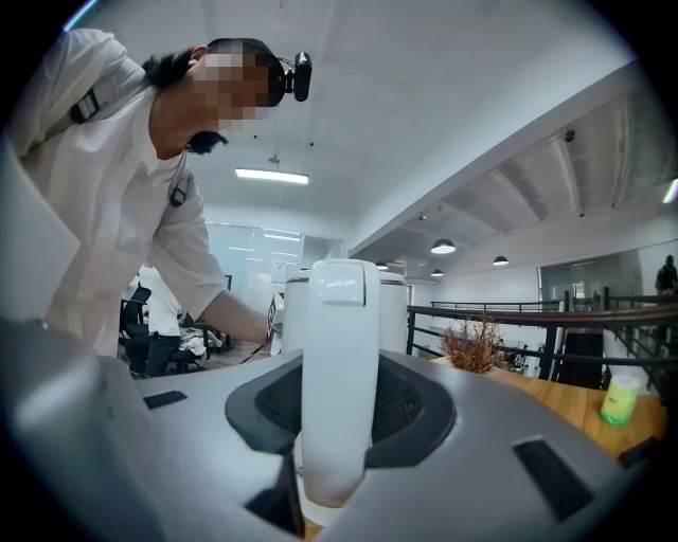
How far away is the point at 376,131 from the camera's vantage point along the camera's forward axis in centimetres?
225.0

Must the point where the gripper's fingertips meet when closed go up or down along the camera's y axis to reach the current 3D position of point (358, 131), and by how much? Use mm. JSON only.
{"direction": "up", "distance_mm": 2501}

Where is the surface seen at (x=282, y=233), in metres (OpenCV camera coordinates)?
(-1.305, -0.854, 3.518)

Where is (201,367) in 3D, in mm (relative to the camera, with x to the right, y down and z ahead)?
(-1744, 1241, 1469)

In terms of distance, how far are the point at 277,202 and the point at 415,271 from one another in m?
5.80

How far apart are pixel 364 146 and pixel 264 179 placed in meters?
2.40

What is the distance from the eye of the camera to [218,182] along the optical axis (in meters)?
3.22

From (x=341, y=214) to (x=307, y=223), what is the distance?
2.929 feet

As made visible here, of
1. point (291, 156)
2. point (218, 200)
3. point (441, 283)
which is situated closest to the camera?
point (291, 156)

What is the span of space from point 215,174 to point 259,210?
1614 millimetres

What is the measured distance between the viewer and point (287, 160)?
2934mm

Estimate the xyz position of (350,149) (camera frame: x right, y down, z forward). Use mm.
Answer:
(217, -2365, 2694)

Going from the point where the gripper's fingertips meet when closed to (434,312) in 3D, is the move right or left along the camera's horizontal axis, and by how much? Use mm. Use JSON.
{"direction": "right", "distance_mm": 908}

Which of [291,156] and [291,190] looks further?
[291,190]

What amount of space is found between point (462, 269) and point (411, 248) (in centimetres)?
239.3

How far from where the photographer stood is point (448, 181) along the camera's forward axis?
4.150ft

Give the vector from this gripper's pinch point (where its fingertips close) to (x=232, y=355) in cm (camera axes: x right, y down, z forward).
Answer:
(-176.3, 135.8, 208.5)

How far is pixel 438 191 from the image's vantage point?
1.44 m

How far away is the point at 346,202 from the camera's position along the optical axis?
3969 millimetres

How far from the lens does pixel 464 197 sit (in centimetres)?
318.5

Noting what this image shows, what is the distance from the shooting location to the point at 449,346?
0.41 meters

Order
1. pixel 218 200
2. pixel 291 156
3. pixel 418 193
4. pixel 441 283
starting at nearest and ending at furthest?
pixel 418 193
pixel 291 156
pixel 218 200
pixel 441 283

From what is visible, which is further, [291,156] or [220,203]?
[220,203]

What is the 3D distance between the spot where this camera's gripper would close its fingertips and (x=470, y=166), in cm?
174.7

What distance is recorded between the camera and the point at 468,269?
5.49m

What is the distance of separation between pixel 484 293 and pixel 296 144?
7.58m

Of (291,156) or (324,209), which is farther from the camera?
(324,209)
